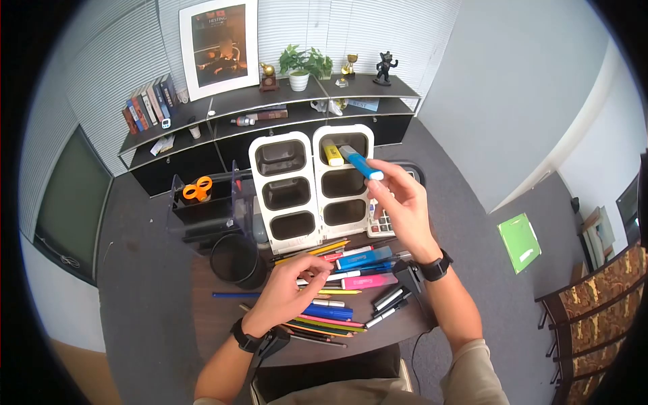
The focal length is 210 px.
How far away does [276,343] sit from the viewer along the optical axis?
0.888ft

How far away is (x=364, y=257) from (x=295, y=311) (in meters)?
0.184

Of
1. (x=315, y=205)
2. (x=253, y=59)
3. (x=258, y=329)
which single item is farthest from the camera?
(x=253, y=59)

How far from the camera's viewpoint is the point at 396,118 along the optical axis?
1.475m

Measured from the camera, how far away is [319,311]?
1.151 ft

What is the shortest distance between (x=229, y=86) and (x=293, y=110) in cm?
46.8

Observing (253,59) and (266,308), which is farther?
(253,59)

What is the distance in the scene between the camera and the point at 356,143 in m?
0.430

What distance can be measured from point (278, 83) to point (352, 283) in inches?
49.82

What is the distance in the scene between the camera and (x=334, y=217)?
16.52 inches

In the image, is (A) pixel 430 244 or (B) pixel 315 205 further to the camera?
(B) pixel 315 205

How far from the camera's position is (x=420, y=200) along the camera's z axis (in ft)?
0.960

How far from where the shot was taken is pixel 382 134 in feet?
4.937

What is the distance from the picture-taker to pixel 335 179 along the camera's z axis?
1.310 ft

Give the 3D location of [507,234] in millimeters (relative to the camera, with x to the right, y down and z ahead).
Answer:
(1488, 304, 1359)

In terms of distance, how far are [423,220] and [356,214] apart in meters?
0.161

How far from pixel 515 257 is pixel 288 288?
191.6 centimetres

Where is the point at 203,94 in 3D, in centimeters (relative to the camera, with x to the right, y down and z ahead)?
(-86.8, -68.3, 101.0)

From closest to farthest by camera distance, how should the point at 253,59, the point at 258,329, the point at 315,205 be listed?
the point at 258,329 → the point at 315,205 → the point at 253,59

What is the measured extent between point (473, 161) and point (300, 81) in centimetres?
154.1

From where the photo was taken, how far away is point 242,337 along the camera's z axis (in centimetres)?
24.2

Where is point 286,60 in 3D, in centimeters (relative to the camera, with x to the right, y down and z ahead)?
(-29.7, -80.4, 97.8)
